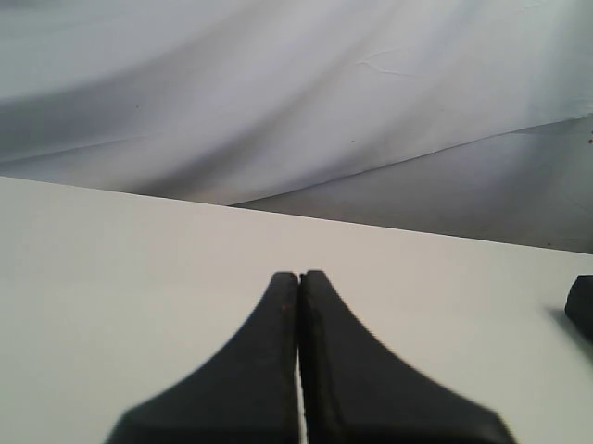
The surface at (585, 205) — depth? It's roughly 96.4 cm from the lens.
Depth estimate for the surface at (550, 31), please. Its depth is about 82.8 cm.
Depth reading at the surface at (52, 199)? 62.1 cm.
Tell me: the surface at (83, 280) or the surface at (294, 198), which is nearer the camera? The surface at (83, 280), it seems.
